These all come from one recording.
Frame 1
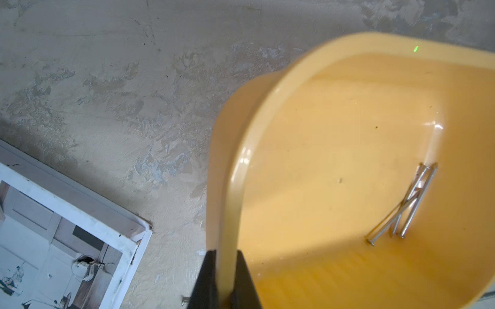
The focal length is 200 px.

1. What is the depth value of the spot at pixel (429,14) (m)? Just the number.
0.238
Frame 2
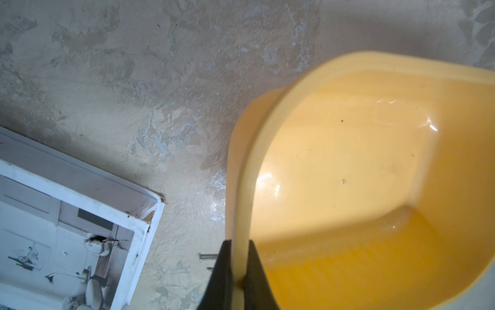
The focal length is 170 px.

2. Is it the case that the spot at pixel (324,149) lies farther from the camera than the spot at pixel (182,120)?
Nope.
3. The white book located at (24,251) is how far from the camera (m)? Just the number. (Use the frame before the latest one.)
0.185
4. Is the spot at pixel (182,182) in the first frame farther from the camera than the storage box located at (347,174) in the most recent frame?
Yep.
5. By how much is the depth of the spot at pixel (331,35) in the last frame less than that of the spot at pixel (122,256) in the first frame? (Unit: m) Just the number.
0.025
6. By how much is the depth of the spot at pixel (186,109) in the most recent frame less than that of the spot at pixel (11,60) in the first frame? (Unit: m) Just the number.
0.042
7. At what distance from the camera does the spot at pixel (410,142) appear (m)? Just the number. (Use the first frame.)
0.188
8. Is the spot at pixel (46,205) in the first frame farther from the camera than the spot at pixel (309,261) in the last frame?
Yep.
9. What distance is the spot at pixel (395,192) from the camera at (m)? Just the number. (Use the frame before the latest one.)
0.201
